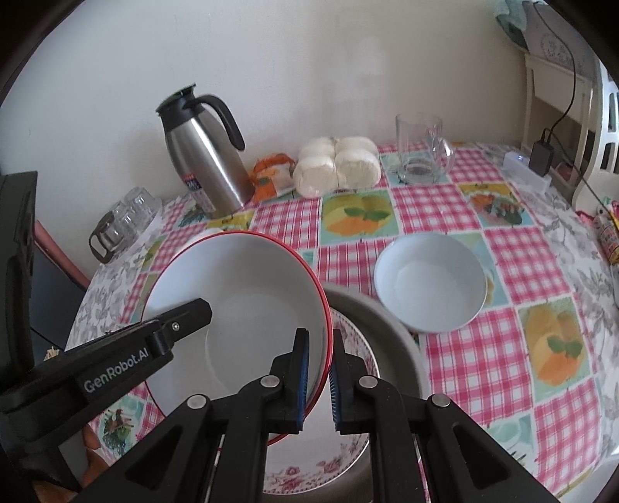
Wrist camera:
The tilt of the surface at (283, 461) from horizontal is 15°.
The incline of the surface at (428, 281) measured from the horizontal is 8°.
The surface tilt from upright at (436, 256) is 46°.
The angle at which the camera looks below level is 46°.
